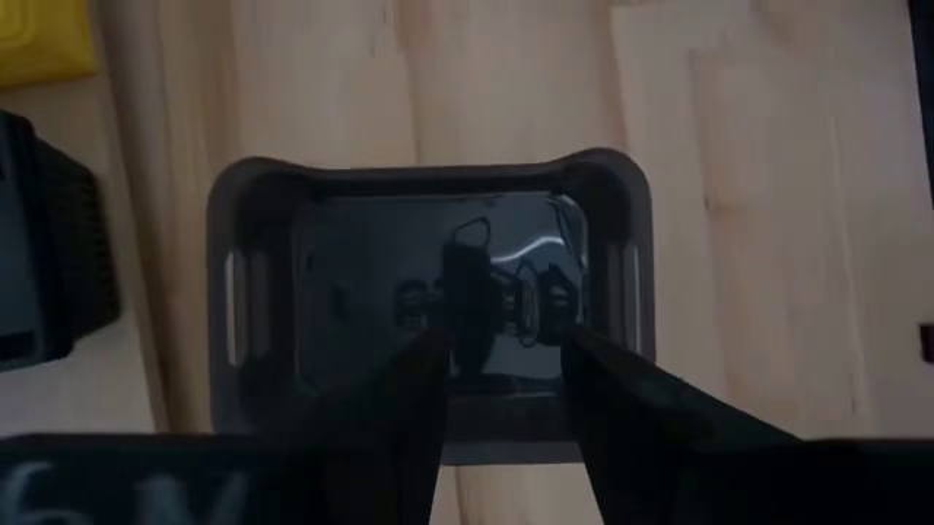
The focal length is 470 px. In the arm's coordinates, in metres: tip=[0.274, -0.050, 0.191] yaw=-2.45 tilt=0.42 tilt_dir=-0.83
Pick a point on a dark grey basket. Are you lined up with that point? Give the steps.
Dark grey basket: at (425, 288)
Spot straight below the gripper: (496, 319)
Offset right in the picture ≈ -0.047 m
Offset up in the picture ≈ 0.020 m
Picture right, in the arm's axes = (cos(yaw), sin(yaw)) = (cos(-2.45), sin(-2.45)) = (-0.770, -0.638)
Picture up, in the arm's axes = (-sin(yaw), cos(yaw)) = (0.638, -0.770)
Move = offset right * picture right + offset up * picture up = -0.047 * (-0.770, -0.638) + 0.020 * (0.638, -0.770) = (0.049, 0.015) m
Goal = tip + move = (0.274, -0.050) + (0.049, 0.015) = (0.323, -0.035) m
Length of the move = sqrt(0.049^2 + 0.015^2) = 0.051 m
Lined up (within 0.02 m)? 0.051 >= 0.02, so no
